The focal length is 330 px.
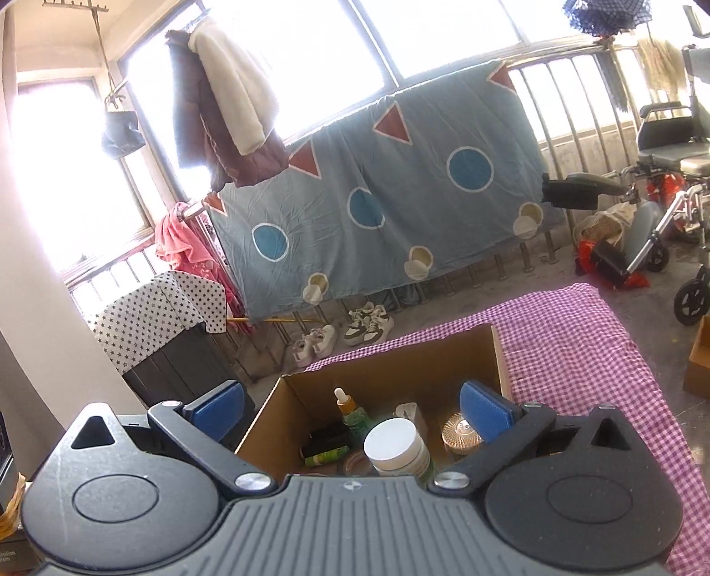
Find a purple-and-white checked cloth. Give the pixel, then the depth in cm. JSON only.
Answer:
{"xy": [579, 347], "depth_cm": 37.4}

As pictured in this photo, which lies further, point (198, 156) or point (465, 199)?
point (465, 199)

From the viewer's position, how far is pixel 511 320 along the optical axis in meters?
0.495

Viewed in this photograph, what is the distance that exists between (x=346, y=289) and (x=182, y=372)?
90.8 centimetres

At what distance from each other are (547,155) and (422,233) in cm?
71.2

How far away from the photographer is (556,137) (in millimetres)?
1242

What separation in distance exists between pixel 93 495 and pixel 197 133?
1.215m

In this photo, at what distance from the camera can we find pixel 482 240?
58.44 inches

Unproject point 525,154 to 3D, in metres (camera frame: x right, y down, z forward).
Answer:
(0.740, -0.590, 1.270)

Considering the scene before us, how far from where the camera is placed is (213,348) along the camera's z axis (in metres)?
1.314

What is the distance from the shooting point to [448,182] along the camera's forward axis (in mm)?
1409

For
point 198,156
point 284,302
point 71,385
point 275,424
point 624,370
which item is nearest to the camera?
point 624,370

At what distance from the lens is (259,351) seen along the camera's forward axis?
183.8 centimetres

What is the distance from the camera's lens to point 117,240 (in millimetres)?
1662

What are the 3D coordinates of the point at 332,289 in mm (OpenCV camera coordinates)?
(-117, 8, 1754)

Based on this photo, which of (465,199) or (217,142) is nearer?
(217,142)

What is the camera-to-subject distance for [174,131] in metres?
0.947

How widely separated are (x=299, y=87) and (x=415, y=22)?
2.327 ft
